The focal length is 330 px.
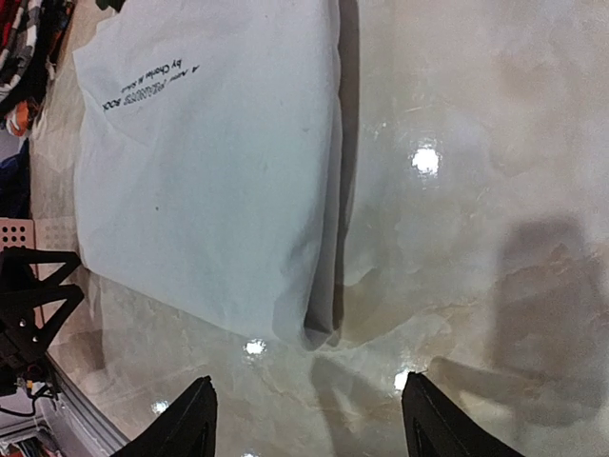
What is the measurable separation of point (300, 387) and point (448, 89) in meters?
0.143

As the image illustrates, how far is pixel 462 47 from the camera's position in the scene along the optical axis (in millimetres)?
101

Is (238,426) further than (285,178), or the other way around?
(238,426)

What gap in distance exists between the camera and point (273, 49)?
131 mm

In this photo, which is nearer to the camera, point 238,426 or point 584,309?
point 584,309

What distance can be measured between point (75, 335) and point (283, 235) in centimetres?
33.9

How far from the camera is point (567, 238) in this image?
85 millimetres

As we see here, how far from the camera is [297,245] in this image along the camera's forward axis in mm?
126

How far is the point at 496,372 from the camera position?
98mm

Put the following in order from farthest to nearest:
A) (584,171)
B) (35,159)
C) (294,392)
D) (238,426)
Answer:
(35,159), (238,426), (294,392), (584,171)

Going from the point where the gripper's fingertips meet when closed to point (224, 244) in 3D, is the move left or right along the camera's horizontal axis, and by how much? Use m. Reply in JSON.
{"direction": "left", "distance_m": 0.040}

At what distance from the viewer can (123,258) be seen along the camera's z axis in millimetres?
202

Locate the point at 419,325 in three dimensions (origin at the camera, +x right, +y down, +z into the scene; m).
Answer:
(0.043, 0.037, 0.114)

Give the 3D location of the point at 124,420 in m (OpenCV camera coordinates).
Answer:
(-0.184, 0.195, 0.252)

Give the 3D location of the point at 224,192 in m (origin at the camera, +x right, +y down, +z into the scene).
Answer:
(-0.039, -0.016, 0.151)

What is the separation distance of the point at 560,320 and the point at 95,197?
29.8 cm

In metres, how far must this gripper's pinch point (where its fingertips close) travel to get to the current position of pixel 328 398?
0.049

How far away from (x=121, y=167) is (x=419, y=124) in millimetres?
194

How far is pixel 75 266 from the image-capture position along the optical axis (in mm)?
271

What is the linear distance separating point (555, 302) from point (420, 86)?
9.3 cm

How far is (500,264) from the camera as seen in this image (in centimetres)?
9.8

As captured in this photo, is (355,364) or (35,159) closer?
(355,364)

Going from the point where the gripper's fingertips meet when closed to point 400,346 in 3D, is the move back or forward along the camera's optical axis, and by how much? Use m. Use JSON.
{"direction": "forward", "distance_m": 0.024}

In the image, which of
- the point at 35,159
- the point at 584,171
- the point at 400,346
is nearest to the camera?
the point at 584,171

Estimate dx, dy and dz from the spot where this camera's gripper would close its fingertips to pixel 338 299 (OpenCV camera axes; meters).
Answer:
(0.012, -0.023, 0.038)

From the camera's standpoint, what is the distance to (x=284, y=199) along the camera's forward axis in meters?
0.130

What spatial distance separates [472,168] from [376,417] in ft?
0.356
